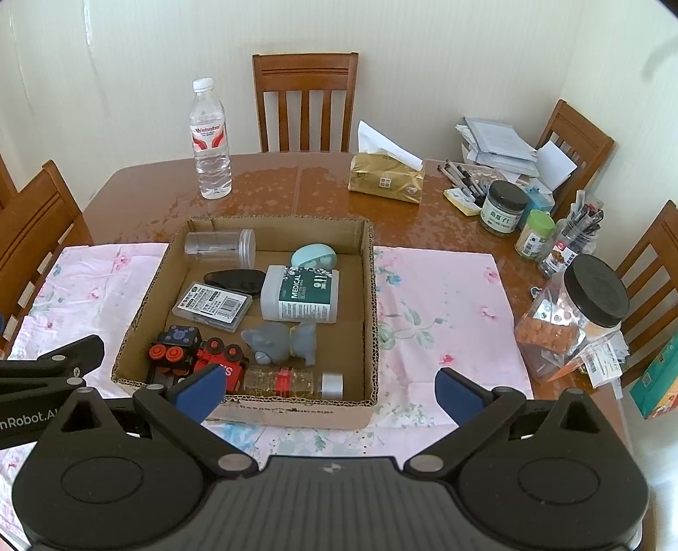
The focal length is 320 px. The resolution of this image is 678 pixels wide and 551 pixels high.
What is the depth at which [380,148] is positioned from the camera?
50.6 cm

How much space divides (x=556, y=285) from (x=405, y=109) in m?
1.102

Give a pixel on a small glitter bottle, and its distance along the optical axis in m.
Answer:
(295,382), 0.275 m

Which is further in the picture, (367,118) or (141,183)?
(367,118)

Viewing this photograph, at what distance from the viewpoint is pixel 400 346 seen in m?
0.368

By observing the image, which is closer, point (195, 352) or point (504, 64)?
point (195, 352)

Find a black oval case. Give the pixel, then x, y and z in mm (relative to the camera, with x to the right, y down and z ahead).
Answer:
(236,282), at (-127, 8, 387)

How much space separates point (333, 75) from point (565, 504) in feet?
4.119

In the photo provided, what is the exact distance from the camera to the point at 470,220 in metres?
0.542

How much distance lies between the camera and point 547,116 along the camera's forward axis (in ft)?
3.710

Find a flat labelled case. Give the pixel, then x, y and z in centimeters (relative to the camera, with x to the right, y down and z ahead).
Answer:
[212,306], at (-14.7, 3.5, 35.6)

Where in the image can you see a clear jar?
[220,247]

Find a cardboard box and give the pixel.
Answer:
(369, 256)

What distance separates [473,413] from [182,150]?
149.3cm

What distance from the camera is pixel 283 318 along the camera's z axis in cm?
33.9

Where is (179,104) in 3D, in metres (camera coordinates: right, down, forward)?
(-0.643, -0.711, 1.081)

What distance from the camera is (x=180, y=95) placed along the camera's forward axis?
3.460ft

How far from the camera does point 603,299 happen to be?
253 millimetres

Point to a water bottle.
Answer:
[210,140]

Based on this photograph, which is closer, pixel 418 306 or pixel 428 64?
pixel 418 306

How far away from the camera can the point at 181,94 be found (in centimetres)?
105.0

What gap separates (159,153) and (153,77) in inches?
14.73

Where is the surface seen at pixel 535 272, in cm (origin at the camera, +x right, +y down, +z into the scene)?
(32.7, -0.8, 46.8)
